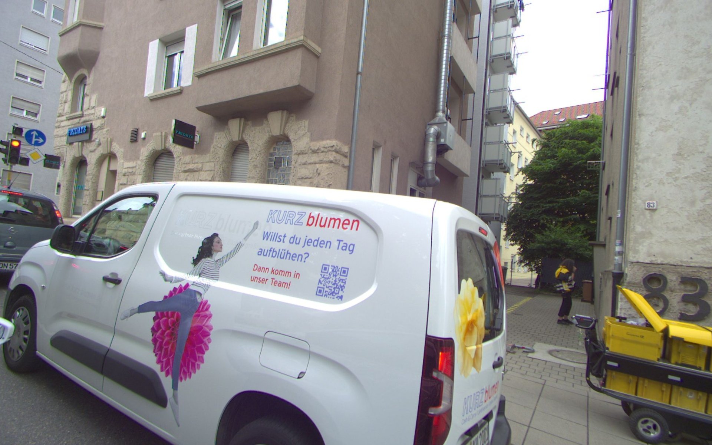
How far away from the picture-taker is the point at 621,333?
3.83 metres

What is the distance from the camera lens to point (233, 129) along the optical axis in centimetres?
933

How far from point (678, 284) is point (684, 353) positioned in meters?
1.33

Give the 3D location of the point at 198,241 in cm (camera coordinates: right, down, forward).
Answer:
(-99, 5, 228)

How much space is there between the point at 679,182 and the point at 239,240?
5.47 m

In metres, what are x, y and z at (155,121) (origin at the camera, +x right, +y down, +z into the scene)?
(-6.35, -3.34, 11.49)

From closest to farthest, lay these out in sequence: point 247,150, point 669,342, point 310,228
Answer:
1. point 310,228
2. point 669,342
3. point 247,150

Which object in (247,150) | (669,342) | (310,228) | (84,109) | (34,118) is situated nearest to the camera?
(310,228)

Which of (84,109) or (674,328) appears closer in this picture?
(674,328)

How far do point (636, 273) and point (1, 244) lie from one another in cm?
912

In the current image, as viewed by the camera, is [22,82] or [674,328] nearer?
[674,328]

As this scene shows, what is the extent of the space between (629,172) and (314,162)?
5.57 metres

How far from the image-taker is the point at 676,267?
15.1 feet

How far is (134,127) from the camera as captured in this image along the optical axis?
480 inches

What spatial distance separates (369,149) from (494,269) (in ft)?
22.8

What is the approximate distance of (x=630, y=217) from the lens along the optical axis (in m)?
5.26

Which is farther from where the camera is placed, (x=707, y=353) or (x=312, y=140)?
(x=312, y=140)

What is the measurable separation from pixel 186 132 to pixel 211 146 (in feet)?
2.56

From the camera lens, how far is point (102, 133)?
13.3m

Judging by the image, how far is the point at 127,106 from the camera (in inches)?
494

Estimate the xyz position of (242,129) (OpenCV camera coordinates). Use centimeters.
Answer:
(-289, -249, 922)

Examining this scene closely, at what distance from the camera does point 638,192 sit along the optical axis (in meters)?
4.87

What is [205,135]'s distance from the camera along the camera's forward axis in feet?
33.1
